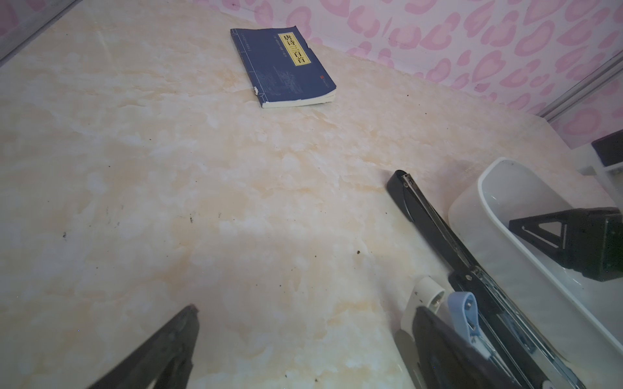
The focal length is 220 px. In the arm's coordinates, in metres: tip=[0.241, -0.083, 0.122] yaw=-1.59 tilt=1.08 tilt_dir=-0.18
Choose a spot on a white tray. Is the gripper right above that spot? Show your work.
White tray: at (561, 300)
Spot straight below the gripper: (261, 335)
Offset right in the image ~ 0.283 m
Offset up in the image ~ 0.025 m
Image right, in the arm's axes = (cos(yaw), sin(yaw)) = (cos(-1.59), sin(-1.59)) = (-0.019, -1.000)
Image up, in the arm's axes = (-sin(yaw), cos(yaw)) = (1.000, -0.019)
Move = offset right * image right + offset up * image up = 0.283 * (-0.019, -1.000) + 0.025 * (1.000, -0.019) = (0.020, -0.283) m
Target = tip + move = (0.241, -0.083) + (0.020, -0.283) = (0.261, -0.366) m
Distance to move = sqrt(0.020**2 + (-0.283)**2) = 0.284 m
Lined up (within 0.02 m)? 0.284 >= 0.02, so no
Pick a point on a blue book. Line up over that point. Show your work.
Blue book: at (290, 80)
Spot straight below the gripper: (261, 335)
Offset right in the image ~ 0.014 m
Offset up in the image ~ 0.337 m
Image right, in the arm's axes = (cos(yaw), sin(yaw)) = (cos(-1.59), sin(-1.59)) = (-0.019, -1.000)
Image up, in the arm's axes = (-sin(yaw), cos(yaw)) = (1.000, -0.019)
Move = offset right * image right + offset up * image up = 0.014 * (-0.019, -1.000) + 0.337 * (1.000, -0.019) = (0.337, -0.020) m
Target = tip + move = (0.241, -0.083) + (0.337, -0.020) = (0.578, -0.103) m
Distance to move = sqrt(0.337**2 + (-0.020)**2) = 0.338 m
Lined up already (within 0.02 m)? 0.338 >= 0.02, so no
